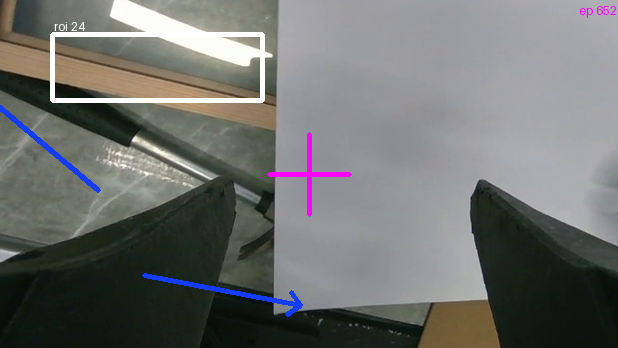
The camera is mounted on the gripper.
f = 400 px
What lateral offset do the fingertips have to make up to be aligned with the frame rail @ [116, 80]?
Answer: Left: 5.3 in
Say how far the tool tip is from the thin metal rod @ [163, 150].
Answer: 6.5 in
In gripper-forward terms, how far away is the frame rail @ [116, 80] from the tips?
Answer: 3.2 in
